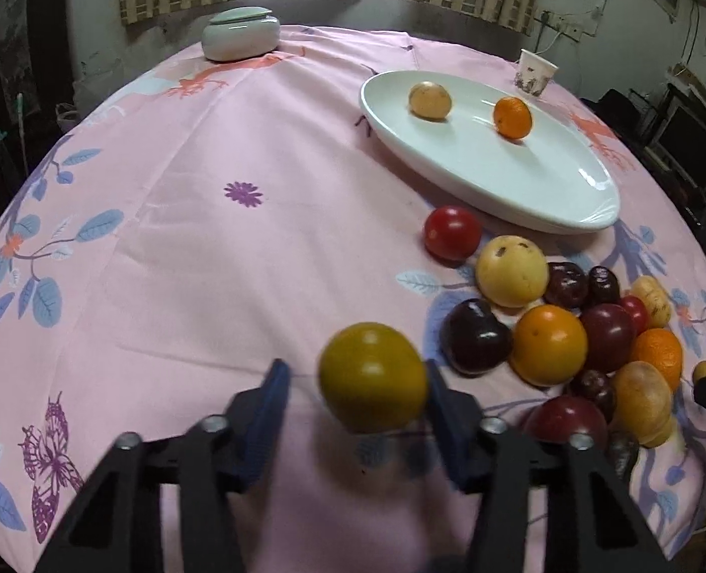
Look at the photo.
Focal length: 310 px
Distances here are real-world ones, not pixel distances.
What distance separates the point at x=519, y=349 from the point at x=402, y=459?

About 7.0 cm, straight-line.

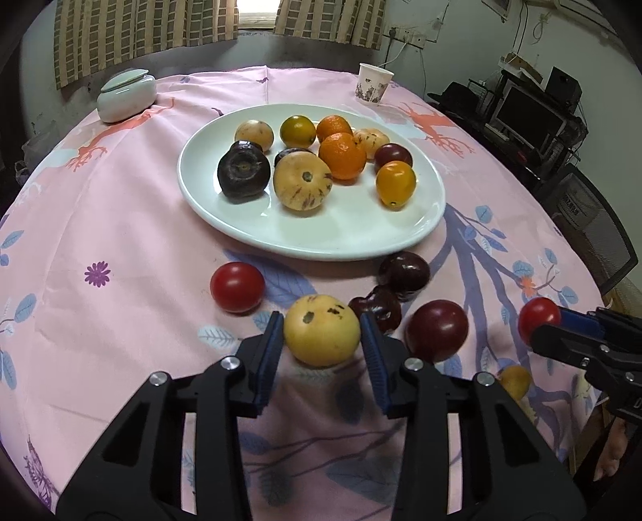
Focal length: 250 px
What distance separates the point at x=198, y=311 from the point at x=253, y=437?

About 8.3 cm, straight-line.

